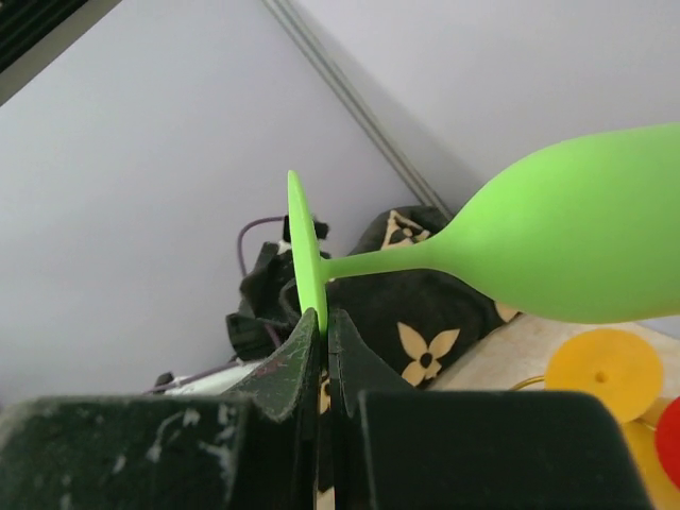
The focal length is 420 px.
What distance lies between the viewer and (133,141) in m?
0.811

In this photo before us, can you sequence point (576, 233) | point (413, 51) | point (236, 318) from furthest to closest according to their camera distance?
point (413, 51)
point (236, 318)
point (576, 233)

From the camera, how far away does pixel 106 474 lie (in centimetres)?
3.0

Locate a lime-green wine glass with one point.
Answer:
(595, 234)

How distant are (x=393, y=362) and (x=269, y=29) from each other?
70.6 centimetres

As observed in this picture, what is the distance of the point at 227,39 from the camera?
0.815 m

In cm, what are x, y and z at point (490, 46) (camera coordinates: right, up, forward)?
(17.8, 25.2, 48.9)

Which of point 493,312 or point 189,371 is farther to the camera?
point 189,371

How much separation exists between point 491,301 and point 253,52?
0.689 meters

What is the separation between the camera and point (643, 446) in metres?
0.298

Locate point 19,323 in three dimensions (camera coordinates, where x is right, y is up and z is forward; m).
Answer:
(-0.645, -0.131, 0.828)

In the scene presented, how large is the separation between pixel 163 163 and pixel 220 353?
0.437 metres

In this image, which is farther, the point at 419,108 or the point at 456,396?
the point at 419,108

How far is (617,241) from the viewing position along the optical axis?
0.387 feet

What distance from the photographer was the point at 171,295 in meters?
0.896

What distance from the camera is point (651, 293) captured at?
123mm

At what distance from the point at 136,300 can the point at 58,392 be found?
259mm

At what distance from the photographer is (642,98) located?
387 millimetres
